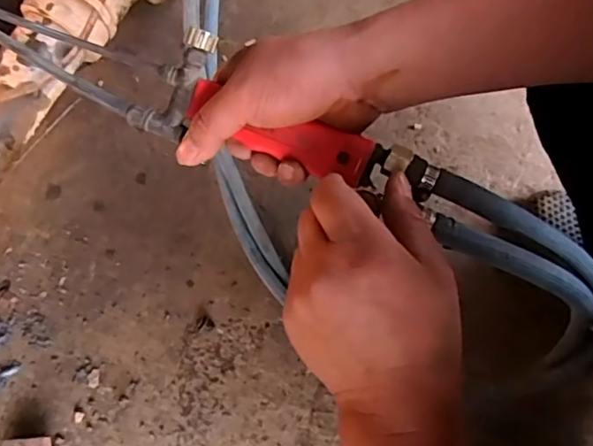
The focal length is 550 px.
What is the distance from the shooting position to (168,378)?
0.66 m

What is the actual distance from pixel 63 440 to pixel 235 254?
0.30m

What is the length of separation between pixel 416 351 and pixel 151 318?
466 millimetres

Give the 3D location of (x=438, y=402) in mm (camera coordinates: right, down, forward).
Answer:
(70, 89, 287)

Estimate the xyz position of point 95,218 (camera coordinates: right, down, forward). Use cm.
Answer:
(-26.6, -0.6, 70.2)

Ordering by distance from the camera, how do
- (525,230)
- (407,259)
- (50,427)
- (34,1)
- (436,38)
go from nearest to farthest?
(407,259)
(436,38)
(525,230)
(34,1)
(50,427)

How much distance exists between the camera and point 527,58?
13.03 inches

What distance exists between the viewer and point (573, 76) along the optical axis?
0.34m

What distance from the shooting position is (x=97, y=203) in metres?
0.70

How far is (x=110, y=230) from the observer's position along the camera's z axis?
0.70 metres

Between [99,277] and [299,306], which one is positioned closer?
[299,306]

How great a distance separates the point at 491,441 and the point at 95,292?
499 millimetres

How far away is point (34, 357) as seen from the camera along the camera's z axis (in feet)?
2.15

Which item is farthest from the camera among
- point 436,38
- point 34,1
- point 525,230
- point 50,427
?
point 50,427

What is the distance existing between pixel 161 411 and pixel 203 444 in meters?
0.06

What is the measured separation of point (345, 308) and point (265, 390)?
42.0 cm

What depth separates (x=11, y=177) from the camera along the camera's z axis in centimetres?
70.3

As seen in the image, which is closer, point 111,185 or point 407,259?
point 407,259

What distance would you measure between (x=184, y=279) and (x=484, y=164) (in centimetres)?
41.3

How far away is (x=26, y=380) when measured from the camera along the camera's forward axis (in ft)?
2.13

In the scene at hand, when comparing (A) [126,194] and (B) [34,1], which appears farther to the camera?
(A) [126,194]

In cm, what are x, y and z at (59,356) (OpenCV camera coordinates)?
(-29.3, 16.5, 65.8)

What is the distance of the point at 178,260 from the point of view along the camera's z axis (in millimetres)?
696
